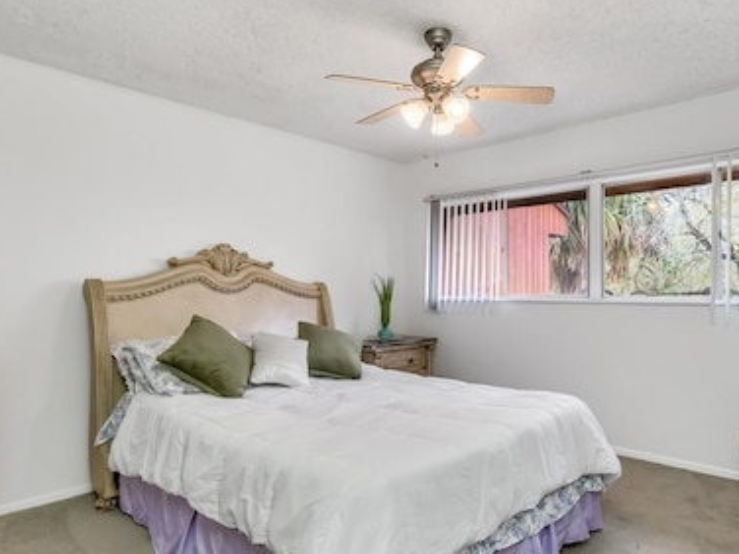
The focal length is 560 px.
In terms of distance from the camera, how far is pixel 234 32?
2.86 meters

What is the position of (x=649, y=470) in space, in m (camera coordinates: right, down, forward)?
(1.87, 1.29, 3.51)

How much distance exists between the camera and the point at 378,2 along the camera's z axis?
8.16 ft

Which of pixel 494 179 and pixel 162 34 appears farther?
pixel 494 179

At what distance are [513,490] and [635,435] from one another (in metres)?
2.16

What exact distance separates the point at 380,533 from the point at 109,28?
8.76ft

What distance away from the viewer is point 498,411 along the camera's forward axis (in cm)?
248

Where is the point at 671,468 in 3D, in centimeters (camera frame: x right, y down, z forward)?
(204, 129, 353)

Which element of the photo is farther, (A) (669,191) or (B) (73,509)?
(A) (669,191)

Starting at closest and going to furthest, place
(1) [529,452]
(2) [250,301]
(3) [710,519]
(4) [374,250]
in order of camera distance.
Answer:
(1) [529,452] → (3) [710,519] → (2) [250,301] → (4) [374,250]

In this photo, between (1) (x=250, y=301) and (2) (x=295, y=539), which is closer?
(2) (x=295, y=539)

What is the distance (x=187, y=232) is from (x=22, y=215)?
3.12 ft

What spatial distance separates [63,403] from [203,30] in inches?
87.8

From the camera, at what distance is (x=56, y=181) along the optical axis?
3.40 m

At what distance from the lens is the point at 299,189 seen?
460cm

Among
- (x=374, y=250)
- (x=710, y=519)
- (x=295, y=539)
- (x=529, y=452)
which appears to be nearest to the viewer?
(x=295, y=539)

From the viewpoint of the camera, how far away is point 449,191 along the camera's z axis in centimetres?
506

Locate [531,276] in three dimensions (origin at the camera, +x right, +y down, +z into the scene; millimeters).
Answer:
(1362, -4, 4521)

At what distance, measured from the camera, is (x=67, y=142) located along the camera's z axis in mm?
3444

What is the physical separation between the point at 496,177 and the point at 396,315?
64.4 inches

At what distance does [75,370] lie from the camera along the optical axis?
3418 millimetres

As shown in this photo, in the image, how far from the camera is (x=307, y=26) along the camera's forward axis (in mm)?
2756

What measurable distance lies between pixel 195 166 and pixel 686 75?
3.20 metres
